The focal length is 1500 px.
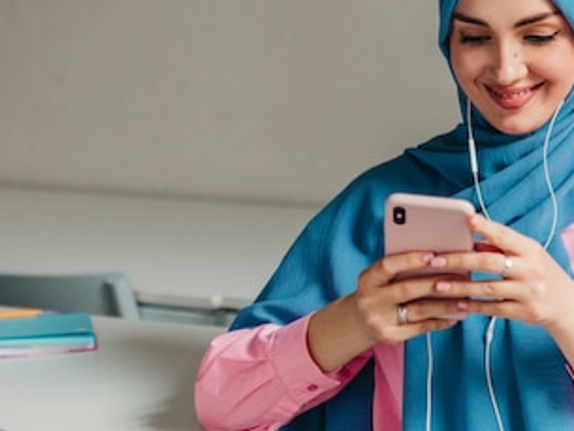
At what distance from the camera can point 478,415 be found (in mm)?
1638

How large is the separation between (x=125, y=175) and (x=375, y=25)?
2.56 feet

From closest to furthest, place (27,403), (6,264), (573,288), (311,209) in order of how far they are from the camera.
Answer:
(573,288) → (27,403) → (6,264) → (311,209)

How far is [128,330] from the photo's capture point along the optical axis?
7.06ft

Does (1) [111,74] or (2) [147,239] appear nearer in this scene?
(2) [147,239]

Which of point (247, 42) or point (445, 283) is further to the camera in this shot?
point (247, 42)

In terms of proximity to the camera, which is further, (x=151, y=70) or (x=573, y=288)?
(x=151, y=70)

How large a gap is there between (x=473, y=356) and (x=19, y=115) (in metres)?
2.29

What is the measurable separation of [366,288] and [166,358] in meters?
0.52

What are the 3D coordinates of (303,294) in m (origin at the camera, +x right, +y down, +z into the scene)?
(0.02, 0.09, 1.79)

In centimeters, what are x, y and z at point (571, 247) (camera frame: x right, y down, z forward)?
(32, 4, 167)

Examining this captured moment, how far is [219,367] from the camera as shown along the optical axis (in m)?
1.69

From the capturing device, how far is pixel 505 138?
5.69 ft

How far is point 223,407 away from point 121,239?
1306 millimetres

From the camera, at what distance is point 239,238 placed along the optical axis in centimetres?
291

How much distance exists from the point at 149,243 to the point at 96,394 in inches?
42.1

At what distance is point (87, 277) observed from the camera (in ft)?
7.85

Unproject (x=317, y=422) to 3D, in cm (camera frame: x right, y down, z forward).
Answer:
(4, 25, 178)

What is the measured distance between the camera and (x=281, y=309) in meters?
1.78

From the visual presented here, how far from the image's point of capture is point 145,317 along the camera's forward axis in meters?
2.50

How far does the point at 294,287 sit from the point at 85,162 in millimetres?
1900

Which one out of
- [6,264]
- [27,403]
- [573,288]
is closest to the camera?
[573,288]

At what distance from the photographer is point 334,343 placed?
1.62 meters
